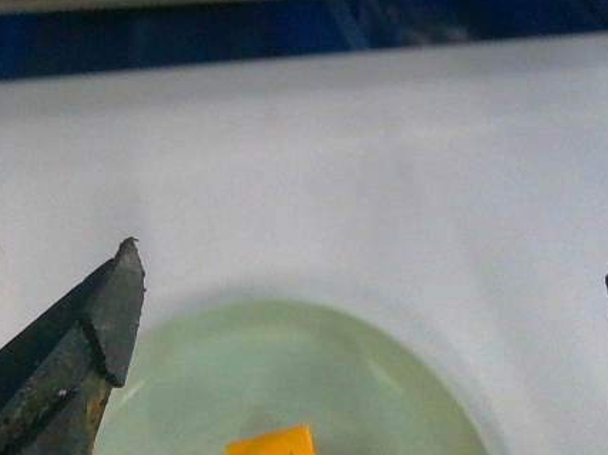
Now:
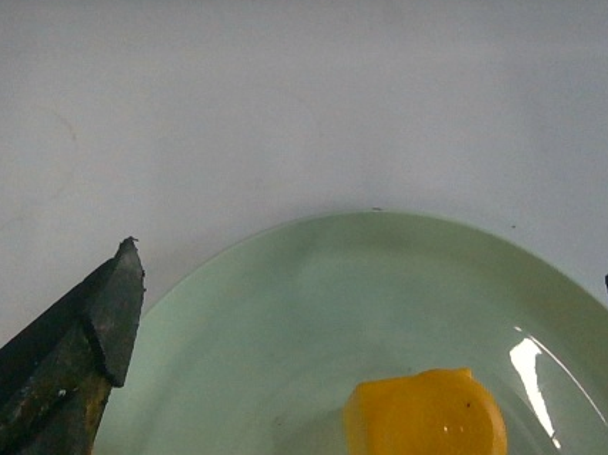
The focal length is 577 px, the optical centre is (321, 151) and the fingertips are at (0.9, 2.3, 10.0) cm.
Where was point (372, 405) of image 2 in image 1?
out of view
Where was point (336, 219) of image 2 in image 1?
[218, 311]
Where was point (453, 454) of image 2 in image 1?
out of view
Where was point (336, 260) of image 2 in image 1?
[219, 342]
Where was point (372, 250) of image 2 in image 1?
[248, 333]
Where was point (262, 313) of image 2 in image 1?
[162, 390]
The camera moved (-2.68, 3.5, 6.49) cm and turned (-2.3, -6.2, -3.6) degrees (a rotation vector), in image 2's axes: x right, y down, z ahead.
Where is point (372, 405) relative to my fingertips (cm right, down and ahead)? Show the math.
Same point in image 1: out of view, so can't triangulate
Depth ≈ 13.1 cm
Right of the camera = (x - centre x) · depth / focal length = (372 - 321) · 13.1 / 577 = 1.2 cm
Down from the camera = (y - centre y) · depth / focal length = (405 - 151) · 13.1 / 577 = 5.8 cm
Offset = (right, down, depth) - fingertips = (1.2, 5.8, 13.1) - (0.9, 2.3, 10.0) = (0.3, 3.5, 3.1) cm
Between the fingers? no
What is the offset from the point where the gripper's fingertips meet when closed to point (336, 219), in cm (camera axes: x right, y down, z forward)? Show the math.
Same point in image 1: (218, 311)
Lens distortion: small
Without the rotation = (218, 311) rotated by (2.3, 6.2, 3.6) degrees = (273, 280)
Shift in x = 273 - 336 = -63 px
Pixels from centre = 273 - 321 = -48 px
Depth = (focal length · move right - pixels from centre · move ahead) / shift = (577 · (-2.68) - (-48) · 6.49) / (-63) = (-1546.36 - (-311.52)) / (-63) = -1234.84 / (-63) = 19.6 cm
Right of the camera = (x - centre x) · depth / focal length = (336 - 321) · 19.6 / 577 = 0.5 cm
Down from the camera = (y - centre y) · depth / focal length = (219 - 151) · 19.6 / 577 = 2.3 cm
Offset = (right, down, depth) - fingertips = (0.5, 2.3, 19.6) - (0.9, 2.3, 10.0) = (-0.4, 0.0, 9.6) cm
Between the fingers? no
